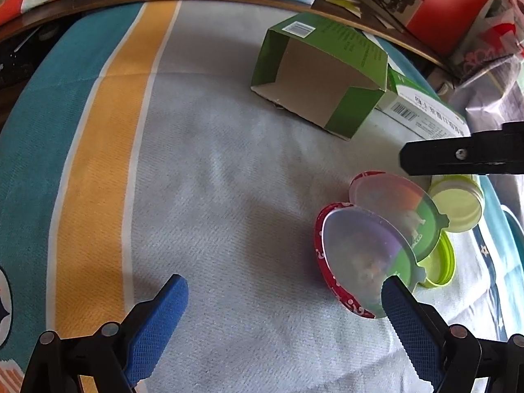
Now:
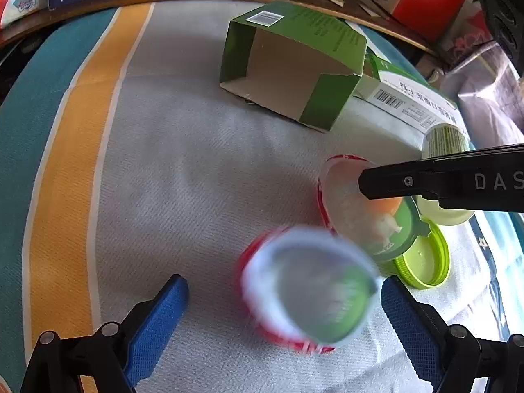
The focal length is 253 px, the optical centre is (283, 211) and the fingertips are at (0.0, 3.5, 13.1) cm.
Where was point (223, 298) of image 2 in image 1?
[256, 286]
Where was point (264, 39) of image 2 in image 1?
[295, 48]
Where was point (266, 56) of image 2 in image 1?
[297, 64]
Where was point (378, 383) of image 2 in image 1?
[390, 371]
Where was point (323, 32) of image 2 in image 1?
[351, 47]
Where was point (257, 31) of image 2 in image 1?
[290, 40]
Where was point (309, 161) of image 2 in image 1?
[333, 165]
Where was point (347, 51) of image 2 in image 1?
[372, 67]
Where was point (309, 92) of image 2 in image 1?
[336, 102]
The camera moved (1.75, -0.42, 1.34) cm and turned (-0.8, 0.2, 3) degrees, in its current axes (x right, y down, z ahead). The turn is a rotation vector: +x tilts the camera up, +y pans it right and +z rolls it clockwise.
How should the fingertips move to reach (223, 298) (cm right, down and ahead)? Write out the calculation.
In image 1: (256, 286)
Lens distortion: too large to triangulate
Depth by eye ≈ 11.9 cm
Right of the camera ≈ -3.0 cm
Down from the camera ≈ 4.4 cm
From the fingertips = (right, down, depth) - fingertips = (-3.0, 4.4, 11.9) - (0.0, 3.5, 13.1) = (-3.0, 0.9, -1.2) cm
Would closing now pinch that exact spot? maybe
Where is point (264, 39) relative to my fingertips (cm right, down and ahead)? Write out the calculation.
In image 1: (295, 48)
Lens distortion: too large to triangulate
Depth by eye ≈ 14.1 cm
Right of the camera ≈ -1.3 cm
Down from the camera ≈ -11.5 cm
From the fingertips = (right, down, depth) - fingertips = (-1.3, -11.5, 14.1) - (0.0, 3.5, 13.1) = (-1.3, -15.0, 1.0) cm
Would closing now pinch that exact spot? no
